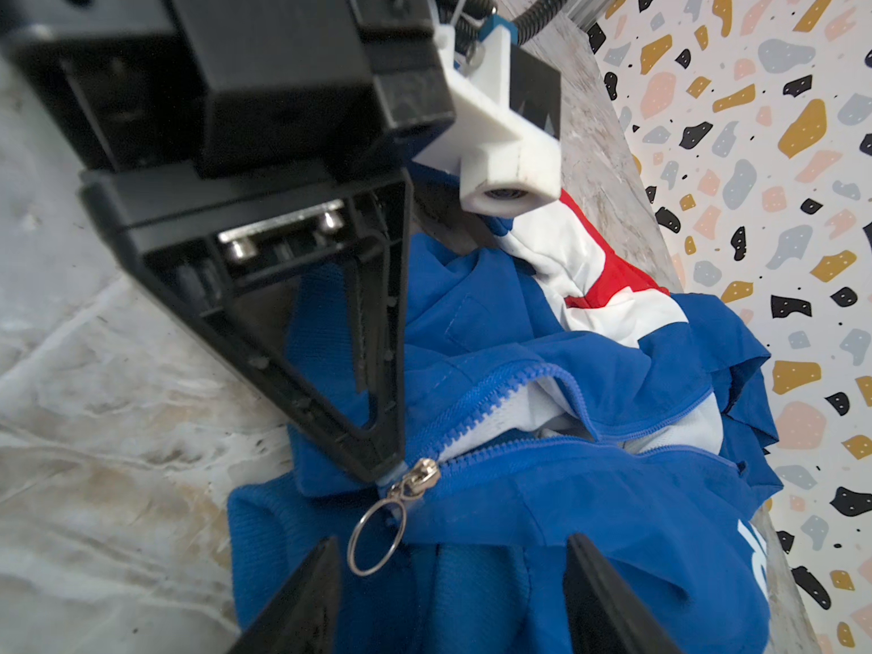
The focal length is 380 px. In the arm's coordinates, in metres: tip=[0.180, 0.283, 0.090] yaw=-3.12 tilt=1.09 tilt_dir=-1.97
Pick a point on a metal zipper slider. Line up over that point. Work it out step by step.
Metal zipper slider: at (418, 481)
Where the gripper would land: (359, 555)
Error right in the picture ≈ 0.003 m
Error up in the picture ≈ 0.019 m
Picture right, in the arm's axes = (cos(yaw), sin(yaw)) = (cos(-3.12), sin(-3.12)) = (-1.000, -0.022)
Picture up, in the arm's axes = (-sin(yaw), cos(yaw)) = (0.022, -1.000)
Move = error right * picture right + error up * picture up = 0.003 * (-1.000, -0.022) + 0.019 * (0.022, -1.000) = (-0.003, -0.019) m
Target = tip + move = (0.180, 0.283) + (-0.003, -0.019) = (0.177, 0.264) m
Length of the move = sqrt((-0.003)^2 + (-0.019)^2) = 0.019 m
Lined up to begin with (within 0.02 m)? 0.019 < 0.02, so yes
